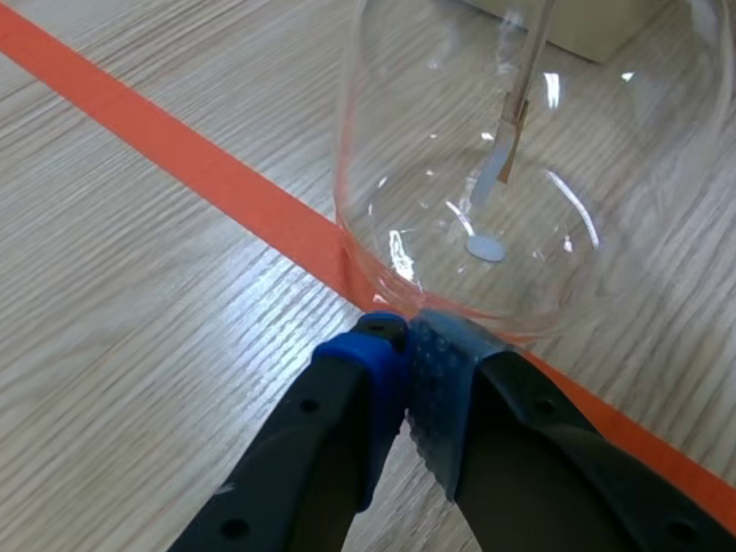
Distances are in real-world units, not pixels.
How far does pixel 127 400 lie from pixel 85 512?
0.100 ft

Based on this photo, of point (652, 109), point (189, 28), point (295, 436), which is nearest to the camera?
point (295, 436)

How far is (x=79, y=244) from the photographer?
0.649 feet

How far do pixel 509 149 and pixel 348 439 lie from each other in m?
0.15

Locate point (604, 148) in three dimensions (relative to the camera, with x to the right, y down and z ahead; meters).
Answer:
(0.085, -0.046, 0.231)

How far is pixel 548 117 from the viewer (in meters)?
0.24

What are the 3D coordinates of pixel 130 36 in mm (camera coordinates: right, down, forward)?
(-98, -99, 262)

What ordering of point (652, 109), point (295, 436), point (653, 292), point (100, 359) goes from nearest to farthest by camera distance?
point (295, 436), point (100, 359), point (653, 292), point (652, 109)

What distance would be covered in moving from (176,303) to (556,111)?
15.6 centimetres

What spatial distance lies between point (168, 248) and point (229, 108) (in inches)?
2.67

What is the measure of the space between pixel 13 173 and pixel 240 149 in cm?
7.8

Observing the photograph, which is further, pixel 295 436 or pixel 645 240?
pixel 645 240

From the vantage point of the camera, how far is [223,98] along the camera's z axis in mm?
241

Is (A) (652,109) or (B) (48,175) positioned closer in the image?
(B) (48,175)

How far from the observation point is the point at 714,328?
18.9cm

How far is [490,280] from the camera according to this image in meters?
0.20

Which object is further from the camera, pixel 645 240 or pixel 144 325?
pixel 645 240

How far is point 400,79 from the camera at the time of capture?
24.8 cm

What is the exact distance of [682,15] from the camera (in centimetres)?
28.4

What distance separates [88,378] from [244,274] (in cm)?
5.3

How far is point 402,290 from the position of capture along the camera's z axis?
18.7 cm

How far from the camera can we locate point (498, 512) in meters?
0.11

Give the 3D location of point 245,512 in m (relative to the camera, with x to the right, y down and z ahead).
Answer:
(-0.016, 0.031, 0.080)
